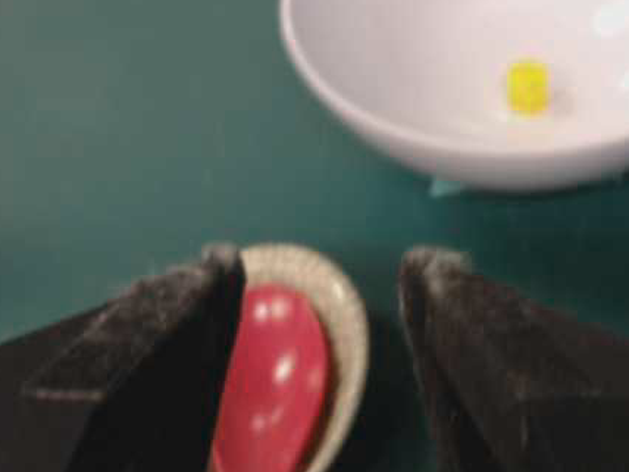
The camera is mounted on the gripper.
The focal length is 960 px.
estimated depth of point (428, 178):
34.5 centimetres
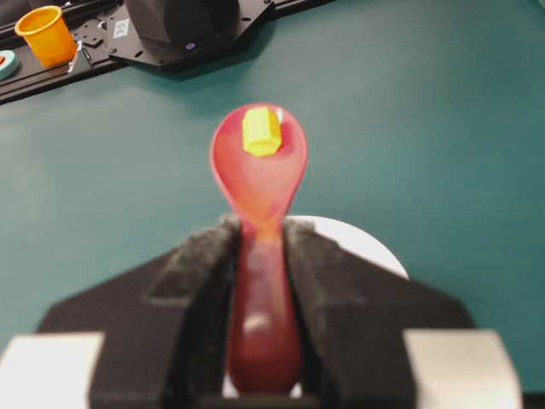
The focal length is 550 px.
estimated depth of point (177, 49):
60.8 centimetres
